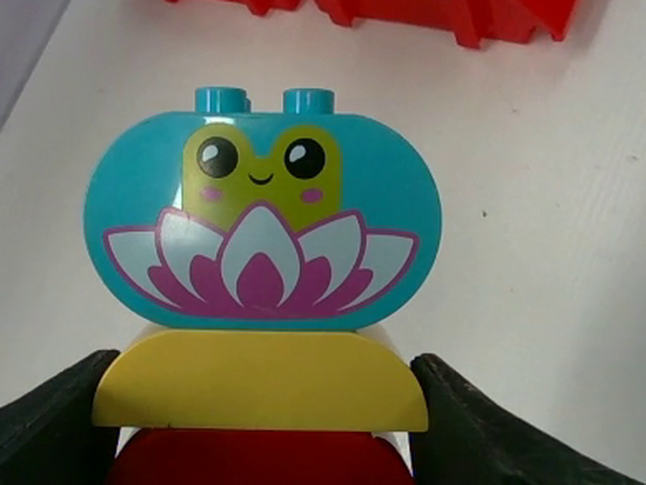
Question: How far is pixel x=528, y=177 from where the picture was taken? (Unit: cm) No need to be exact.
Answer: 36 cm

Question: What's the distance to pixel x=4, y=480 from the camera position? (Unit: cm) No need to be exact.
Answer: 8 cm

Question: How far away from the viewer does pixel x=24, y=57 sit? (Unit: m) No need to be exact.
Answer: 0.57 m

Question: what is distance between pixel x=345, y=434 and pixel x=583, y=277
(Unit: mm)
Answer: 249 mm

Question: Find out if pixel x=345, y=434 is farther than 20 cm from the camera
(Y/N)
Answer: N

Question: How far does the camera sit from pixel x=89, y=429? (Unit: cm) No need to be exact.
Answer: 12 cm

